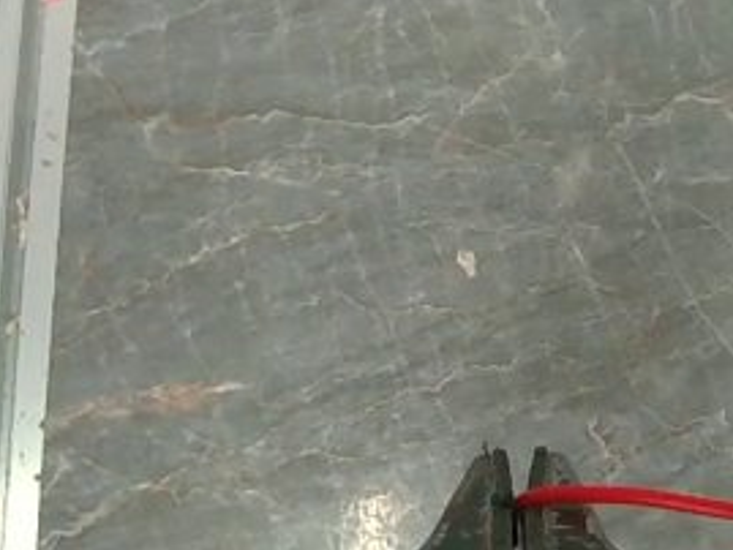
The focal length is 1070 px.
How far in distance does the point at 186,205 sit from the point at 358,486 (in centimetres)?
12.1

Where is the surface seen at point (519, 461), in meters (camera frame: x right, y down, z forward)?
(0.055, 0.067, 0.380)

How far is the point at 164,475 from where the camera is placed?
0.392 metres

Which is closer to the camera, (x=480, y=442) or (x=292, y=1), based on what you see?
(x=480, y=442)

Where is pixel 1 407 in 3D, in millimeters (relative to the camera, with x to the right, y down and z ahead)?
(-131, 49, 410)

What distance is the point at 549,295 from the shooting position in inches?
15.35

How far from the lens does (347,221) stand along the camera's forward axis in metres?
0.402

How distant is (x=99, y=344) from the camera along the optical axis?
1.322 feet

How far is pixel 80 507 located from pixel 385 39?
0.204 m

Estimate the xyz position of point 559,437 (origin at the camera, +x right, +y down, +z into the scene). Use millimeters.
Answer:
(70, 59, 381)

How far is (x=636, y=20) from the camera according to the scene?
40.5cm

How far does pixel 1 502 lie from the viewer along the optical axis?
0.406 meters

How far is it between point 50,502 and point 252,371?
0.276 ft

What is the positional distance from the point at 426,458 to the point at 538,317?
0.216 feet

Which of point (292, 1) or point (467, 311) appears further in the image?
point (292, 1)

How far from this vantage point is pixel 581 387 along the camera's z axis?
383 mm

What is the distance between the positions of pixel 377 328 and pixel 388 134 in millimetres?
73

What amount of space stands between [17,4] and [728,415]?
312 millimetres

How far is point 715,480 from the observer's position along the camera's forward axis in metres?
0.372

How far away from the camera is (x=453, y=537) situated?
0.111 meters
